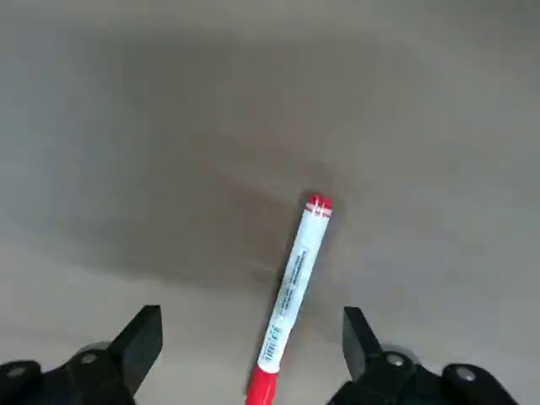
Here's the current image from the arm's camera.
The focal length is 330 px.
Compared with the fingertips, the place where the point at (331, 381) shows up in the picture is lower.
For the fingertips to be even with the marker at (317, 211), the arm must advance 2.3cm.
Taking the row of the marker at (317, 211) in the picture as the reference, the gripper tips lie below it.
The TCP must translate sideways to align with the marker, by 3.2cm right.
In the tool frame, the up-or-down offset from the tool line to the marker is 4.6cm up.
